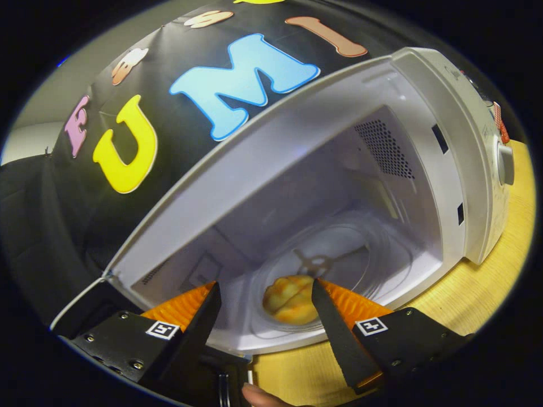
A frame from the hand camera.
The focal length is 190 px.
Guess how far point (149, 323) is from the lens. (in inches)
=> About 2.3 in.
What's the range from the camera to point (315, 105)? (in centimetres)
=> About 8.6 cm.
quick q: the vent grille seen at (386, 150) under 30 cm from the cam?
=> Yes.
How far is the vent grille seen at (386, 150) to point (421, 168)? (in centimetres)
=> About 4.3 cm.
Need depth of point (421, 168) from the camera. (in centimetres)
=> About 10.2 cm.
